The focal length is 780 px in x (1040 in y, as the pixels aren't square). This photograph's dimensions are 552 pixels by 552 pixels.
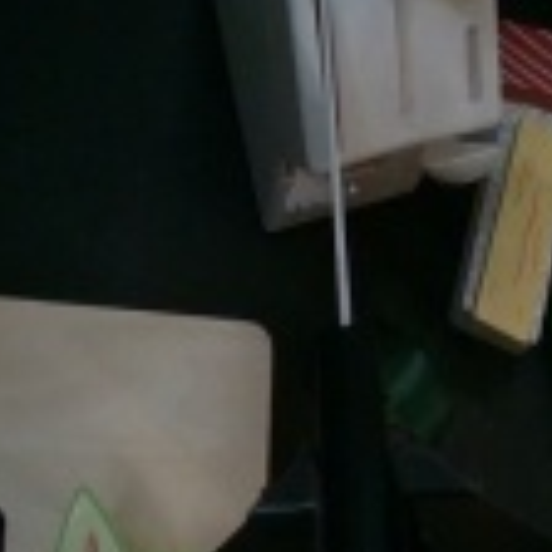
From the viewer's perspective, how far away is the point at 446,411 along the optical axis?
0.962ft

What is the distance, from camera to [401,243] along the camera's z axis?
0.333 meters

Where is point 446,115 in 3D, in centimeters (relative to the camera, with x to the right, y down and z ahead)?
(5.4, -3.8, 24.4)

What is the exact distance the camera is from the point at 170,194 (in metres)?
0.330

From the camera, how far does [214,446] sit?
211mm

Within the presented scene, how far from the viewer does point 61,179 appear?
0.328 m

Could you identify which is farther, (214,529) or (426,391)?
(426,391)

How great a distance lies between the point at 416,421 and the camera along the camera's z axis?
29.0 centimetres

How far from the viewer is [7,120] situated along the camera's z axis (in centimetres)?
33.1

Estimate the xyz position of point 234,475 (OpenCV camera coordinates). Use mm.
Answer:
(-11, 41, 209)

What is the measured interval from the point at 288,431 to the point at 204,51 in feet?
0.422

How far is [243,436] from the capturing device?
0.212m

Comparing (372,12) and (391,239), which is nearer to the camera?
(372,12)

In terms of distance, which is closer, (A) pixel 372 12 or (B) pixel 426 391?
(A) pixel 372 12

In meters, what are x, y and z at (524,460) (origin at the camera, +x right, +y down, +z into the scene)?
(0.106, 0.059, 0.317)

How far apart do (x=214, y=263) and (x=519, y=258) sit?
0.125m

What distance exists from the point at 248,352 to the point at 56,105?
0.521 feet

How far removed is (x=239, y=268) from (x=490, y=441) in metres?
0.119

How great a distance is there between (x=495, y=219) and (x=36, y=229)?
186 mm

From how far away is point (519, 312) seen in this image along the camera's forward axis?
0.302m

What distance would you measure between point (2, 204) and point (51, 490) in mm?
144
